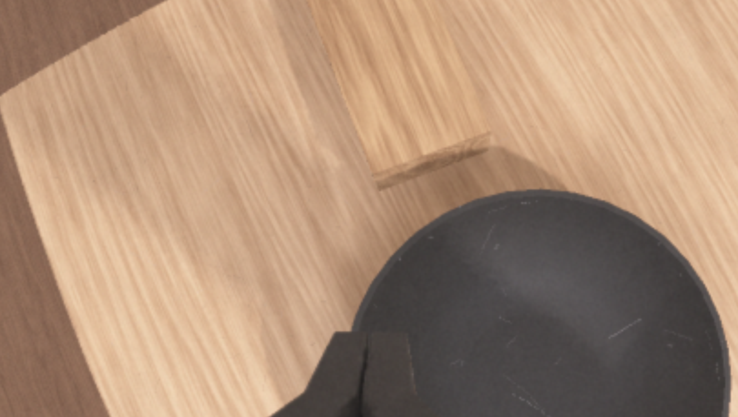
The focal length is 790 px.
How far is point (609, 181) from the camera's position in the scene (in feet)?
1.20

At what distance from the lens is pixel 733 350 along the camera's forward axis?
1.120 ft

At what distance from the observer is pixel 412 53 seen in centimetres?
35.9

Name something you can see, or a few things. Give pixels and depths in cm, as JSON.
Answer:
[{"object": "block", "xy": [383, 33], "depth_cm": 36.3}, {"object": "bowl", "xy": [565, 359], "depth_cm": 34.5}]

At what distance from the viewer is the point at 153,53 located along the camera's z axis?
0.41 metres

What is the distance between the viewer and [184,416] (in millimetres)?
361

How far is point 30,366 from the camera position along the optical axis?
3.934 ft

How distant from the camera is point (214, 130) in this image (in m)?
0.39
